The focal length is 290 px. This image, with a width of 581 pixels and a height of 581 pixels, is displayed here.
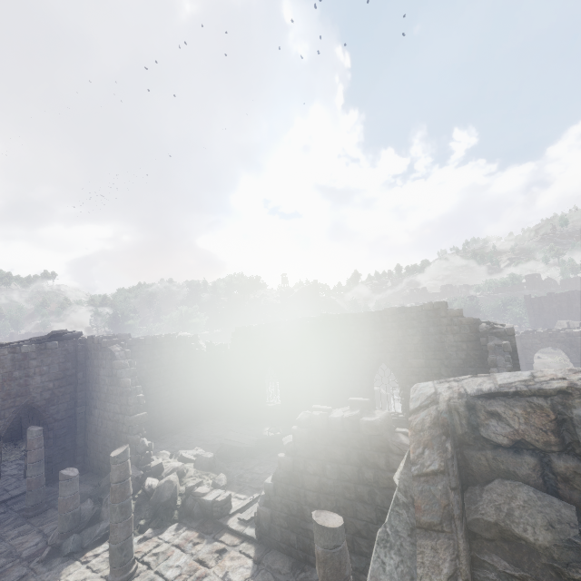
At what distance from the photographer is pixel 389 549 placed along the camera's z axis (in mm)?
1899

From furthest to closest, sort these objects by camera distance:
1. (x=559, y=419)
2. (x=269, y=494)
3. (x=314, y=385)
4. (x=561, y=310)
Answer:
(x=561, y=310) → (x=314, y=385) → (x=269, y=494) → (x=559, y=419)

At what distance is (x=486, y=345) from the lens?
44.7ft

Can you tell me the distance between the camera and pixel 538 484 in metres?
1.76

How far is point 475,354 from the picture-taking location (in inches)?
555

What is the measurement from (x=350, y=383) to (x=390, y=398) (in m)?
22.2

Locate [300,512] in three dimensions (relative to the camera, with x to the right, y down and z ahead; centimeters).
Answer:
(29, 615, 805)

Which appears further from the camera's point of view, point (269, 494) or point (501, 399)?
point (269, 494)

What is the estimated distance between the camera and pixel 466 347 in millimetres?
14320

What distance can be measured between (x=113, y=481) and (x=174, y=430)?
1305cm

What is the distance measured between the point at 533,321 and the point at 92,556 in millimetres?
98598

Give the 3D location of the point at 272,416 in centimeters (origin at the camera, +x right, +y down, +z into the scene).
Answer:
(-126, 892, 2061)

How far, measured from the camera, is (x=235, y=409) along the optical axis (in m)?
22.5

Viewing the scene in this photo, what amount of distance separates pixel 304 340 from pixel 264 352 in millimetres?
3542

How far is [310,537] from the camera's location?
785 cm

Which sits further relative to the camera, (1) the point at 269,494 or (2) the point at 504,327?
(2) the point at 504,327

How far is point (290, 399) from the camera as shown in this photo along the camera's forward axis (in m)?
19.9

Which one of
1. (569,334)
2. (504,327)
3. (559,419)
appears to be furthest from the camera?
(569,334)

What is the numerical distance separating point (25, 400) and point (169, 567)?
37.8ft

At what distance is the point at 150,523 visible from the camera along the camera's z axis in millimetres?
10094

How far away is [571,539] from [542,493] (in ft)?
0.70

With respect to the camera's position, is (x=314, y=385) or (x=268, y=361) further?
(x=268, y=361)

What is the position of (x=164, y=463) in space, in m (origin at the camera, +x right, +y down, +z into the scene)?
(-5.66, 7.79, 13.09)
